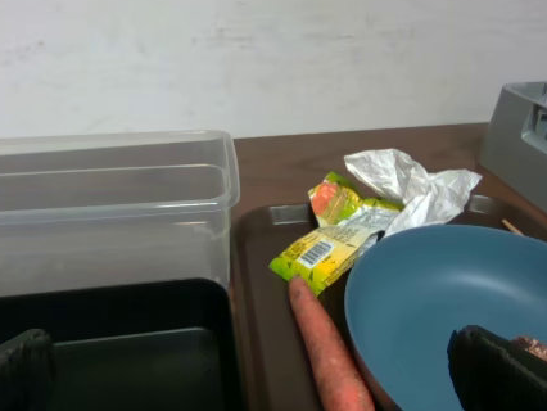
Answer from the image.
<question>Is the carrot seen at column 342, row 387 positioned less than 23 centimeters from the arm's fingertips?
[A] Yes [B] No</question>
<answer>A</answer>
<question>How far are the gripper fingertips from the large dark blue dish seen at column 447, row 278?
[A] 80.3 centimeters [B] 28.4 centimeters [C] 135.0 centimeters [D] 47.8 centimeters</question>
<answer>B</answer>
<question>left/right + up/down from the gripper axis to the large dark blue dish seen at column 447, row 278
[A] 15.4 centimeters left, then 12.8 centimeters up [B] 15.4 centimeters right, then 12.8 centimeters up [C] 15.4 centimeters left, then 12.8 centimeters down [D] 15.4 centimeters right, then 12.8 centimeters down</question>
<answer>D</answer>
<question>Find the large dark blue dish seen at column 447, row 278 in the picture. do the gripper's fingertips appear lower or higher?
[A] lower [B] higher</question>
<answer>A</answer>
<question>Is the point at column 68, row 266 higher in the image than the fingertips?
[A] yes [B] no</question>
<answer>A</answer>
